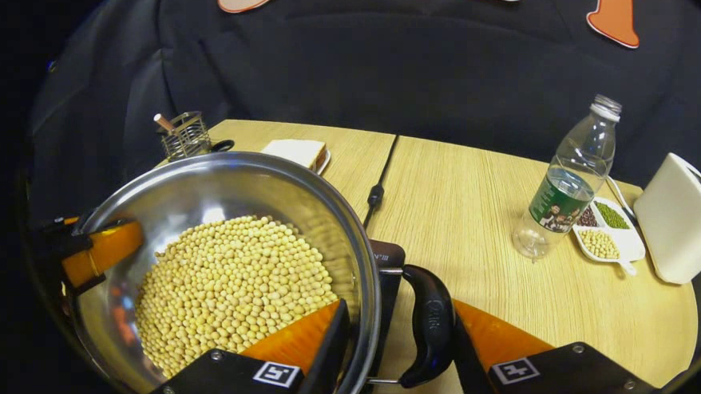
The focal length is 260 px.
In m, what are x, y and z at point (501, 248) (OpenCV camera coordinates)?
(0.182, 0.073, 0.267)

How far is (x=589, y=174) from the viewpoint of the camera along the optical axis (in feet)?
0.505

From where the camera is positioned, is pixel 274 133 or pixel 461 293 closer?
pixel 461 293

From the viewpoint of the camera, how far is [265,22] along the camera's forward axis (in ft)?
1.367

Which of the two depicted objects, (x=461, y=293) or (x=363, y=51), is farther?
(x=363, y=51)

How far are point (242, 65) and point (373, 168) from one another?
446 millimetres

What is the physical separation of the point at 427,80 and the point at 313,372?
0.550m

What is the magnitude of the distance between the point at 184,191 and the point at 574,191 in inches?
14.35

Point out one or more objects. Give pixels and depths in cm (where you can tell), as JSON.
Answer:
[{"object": "plastic bottle", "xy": [570, 179], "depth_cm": 17.6}, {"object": "dark induction cooktop", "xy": [385, 259]}, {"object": "wooden table", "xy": [454, 235], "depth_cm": 29.0}, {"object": "black cable", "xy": [376, 191]}, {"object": "white box", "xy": [682, 219]}, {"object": "steel pot", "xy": [215, 187], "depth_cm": 20.6}]

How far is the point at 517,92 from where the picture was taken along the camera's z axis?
0.410 m

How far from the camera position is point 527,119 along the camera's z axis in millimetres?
440

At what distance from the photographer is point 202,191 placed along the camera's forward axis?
0.671 ft

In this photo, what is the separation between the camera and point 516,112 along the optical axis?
440mm

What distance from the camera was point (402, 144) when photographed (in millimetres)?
471

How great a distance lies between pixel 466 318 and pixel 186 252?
0.721 ft

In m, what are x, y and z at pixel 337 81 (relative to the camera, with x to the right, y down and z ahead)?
(-0.038, -0.291, 0.521)

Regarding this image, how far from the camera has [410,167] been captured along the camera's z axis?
15.92 inches

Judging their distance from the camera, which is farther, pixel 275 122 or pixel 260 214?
pixel 275 122
